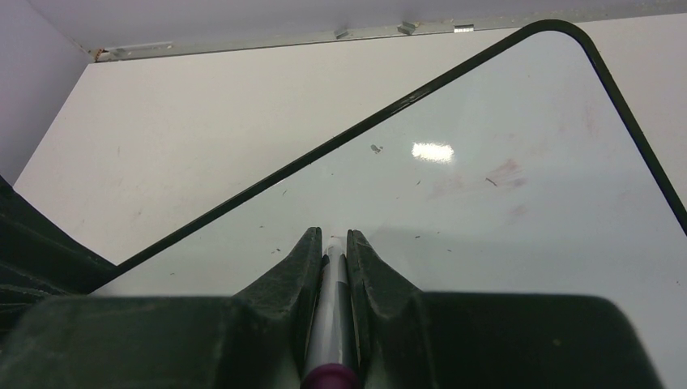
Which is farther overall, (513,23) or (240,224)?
(513,23)

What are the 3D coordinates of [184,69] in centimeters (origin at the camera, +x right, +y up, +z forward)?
(-25.7, 20.5, 57.4)

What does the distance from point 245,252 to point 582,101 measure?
0.20 m

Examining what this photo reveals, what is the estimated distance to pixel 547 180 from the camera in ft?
0.64

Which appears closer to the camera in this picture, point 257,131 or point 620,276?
point 620,276

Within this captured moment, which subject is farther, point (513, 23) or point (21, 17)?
point (21, 17)

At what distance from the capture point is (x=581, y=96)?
0.19 m

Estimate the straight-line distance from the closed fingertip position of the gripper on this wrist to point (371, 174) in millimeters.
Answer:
56

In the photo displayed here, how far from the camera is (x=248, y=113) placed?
48.7cm

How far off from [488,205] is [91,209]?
20.59 inches

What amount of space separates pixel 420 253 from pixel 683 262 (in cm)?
14.6

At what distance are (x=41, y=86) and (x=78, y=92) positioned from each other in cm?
6.8

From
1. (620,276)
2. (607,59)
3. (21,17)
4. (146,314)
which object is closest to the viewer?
(146,314)

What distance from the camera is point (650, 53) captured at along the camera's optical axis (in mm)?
362

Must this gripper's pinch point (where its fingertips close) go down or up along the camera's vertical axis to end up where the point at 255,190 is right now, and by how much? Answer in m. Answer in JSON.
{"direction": "up", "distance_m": 0.020}

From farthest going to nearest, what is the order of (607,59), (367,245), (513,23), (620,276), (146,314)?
(513,23), (607,59), (620,276), (367,245), (146,314)

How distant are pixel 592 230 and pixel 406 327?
0.20 m

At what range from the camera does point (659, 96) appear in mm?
338

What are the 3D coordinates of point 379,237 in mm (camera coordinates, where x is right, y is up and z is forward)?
(21, -23, 192)

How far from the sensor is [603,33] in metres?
0.39

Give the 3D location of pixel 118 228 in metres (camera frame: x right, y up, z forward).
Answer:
(-0.293, -0.045, 0.460)

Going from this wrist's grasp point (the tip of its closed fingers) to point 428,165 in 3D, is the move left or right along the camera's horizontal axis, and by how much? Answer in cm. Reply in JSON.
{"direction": "right", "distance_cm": 5.1}

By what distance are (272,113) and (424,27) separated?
239 mm

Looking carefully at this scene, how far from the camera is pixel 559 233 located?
194 millimetres

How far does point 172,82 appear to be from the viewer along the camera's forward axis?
0.57m

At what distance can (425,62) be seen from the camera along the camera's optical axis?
0.44 metres

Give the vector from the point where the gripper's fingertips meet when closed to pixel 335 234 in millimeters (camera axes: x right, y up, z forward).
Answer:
(0, -4, 41)
